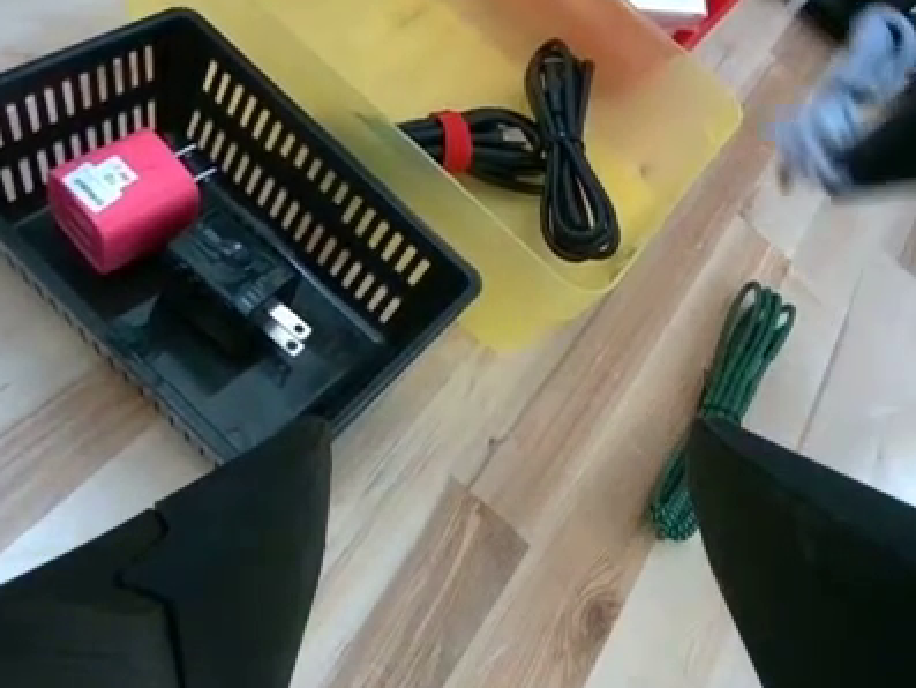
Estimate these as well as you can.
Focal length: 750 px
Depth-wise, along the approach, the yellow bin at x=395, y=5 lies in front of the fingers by 35.2 cm.
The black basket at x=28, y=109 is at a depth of 24.5 cm.
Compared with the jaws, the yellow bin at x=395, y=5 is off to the left.
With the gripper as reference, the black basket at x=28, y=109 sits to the left.
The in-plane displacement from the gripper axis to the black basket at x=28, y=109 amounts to 14.9 cm to the left and 3.8 cm up.
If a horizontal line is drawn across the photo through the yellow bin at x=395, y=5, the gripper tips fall below it.
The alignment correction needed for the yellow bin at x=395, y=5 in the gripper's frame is 4.0 cm to the left and 8.0 cm up.
